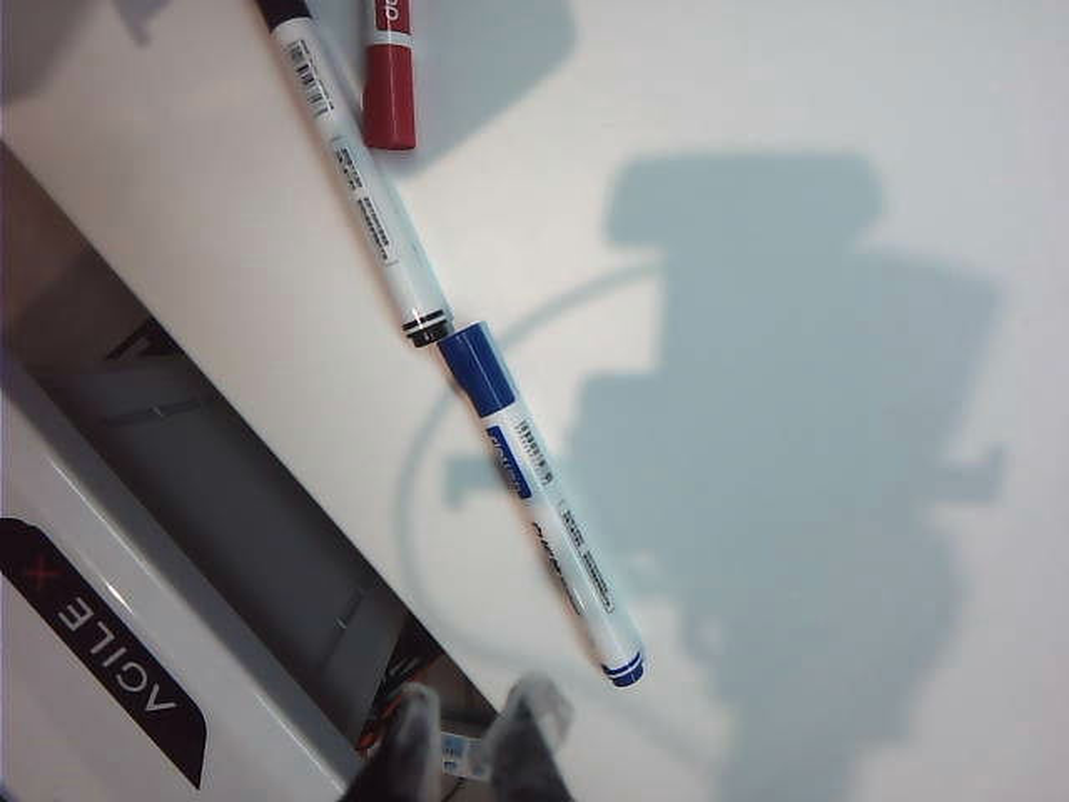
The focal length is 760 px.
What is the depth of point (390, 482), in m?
0.288
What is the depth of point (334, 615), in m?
0.571
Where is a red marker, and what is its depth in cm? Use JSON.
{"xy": [388, 87], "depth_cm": 24.7}
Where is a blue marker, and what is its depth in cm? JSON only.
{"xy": [470, 351], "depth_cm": 26.2}
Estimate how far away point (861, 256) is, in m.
0.257
